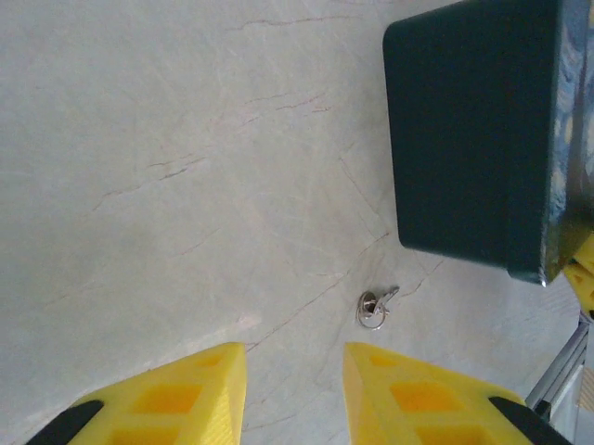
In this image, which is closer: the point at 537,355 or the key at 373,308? The key at 373,308
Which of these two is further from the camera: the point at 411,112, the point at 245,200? The point at 411,112
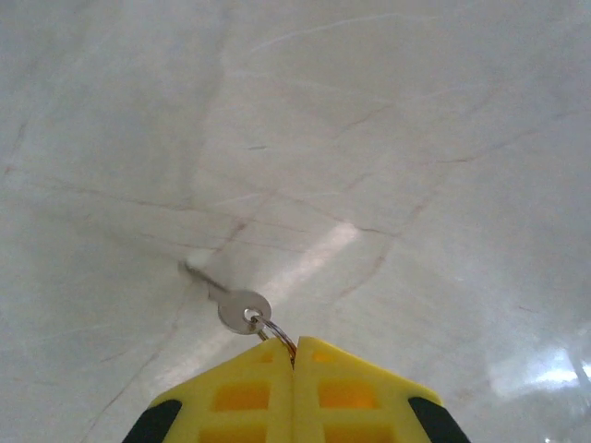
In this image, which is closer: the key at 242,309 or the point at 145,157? The point at 145,157
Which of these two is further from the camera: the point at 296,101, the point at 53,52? The point at 296,101
